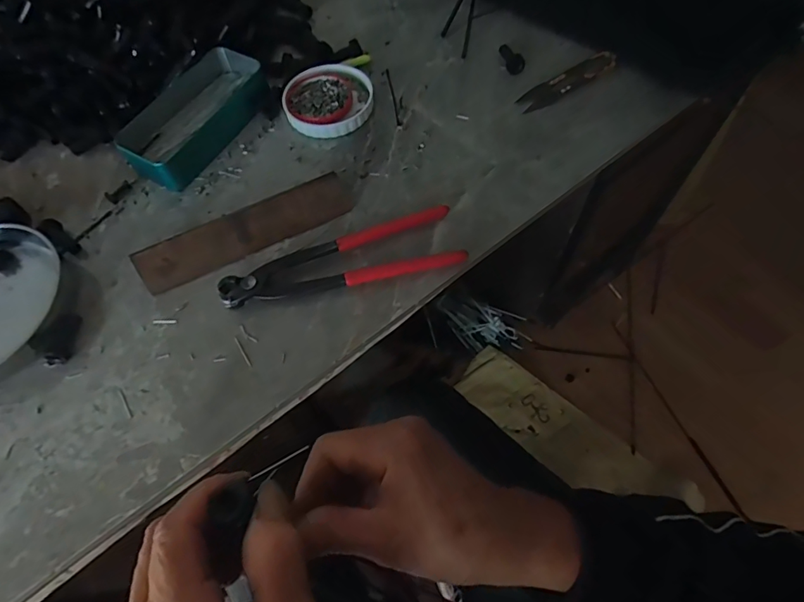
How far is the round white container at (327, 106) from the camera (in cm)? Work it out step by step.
Edges: (281, 101), (373, 101)
Actual size across the view ≈ 9.2 cm
Size in the image = 373 − 281 = 92 px
Focal length ≈ 490 px
Distance = focal length × actual size / size in the image = 490 × 9.2 / 92 = 49.0 cm
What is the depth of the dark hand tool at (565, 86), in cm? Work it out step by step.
Edges: (519, 104), (613, 54)
Actual size across the view ≈ 10.7 cm
Size in the image = √((613 − 519)² + (104 − 54)²) = 106 px
Distance = focal length × actual size / size in the image = 490 × 10.7 / 106 = 49.5 cm
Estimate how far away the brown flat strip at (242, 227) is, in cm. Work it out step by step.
Edges: (139, 276), (349, 187)
Actual size across the view ≈ 19.3 cm
Size in the image = √((349 − 139)² + (276 − 187)²) = 228 px
Distance = focal length × actual size / size in the image = 490 × 19.3 / 228 = 41.5 cm
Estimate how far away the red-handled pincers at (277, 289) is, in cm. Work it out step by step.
Edges: (221, 301), (463, 250)
Actual size across the view ≈ 20.2 cm
Size in the image = √((463 − 221)² + (301 − 250)²) = 247 px
Distance = focal length × actual size / size in the image = 490 × 20.2 / 247 = 40.1 cm
